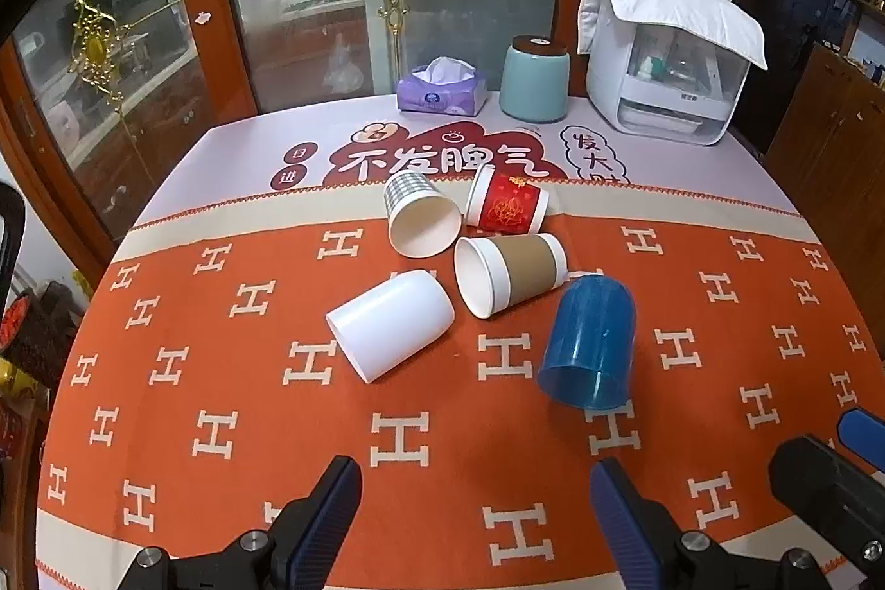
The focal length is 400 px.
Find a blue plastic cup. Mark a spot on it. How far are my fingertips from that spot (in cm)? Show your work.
Where the fingertips would meet: pixel (478, 457), depth ≈ 13.1 cm
Blue plastic cup: pixel (589, 352), depth ≈ 28.3 cm
Forward = object depth − fingertip depth = 28.3 − 13.1 = 15.2 cm
Right of the fingertips ≈ 8.1 cm
Down from the fingertips ≈ -3.7 cm
Straight-line distance = √(forward² + right² + down²) = √(15.2² + 8.1² + (-3.7)²) = 17.6 cm
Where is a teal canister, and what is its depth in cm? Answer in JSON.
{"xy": [534, 79], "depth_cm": 50.1}
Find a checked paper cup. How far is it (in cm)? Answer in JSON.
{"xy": [419, 221], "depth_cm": 36.8}
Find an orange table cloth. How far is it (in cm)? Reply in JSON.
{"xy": [231, 464], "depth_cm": 28.3}
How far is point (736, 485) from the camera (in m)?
0.29
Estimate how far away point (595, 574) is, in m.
0.26
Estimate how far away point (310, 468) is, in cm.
28.8
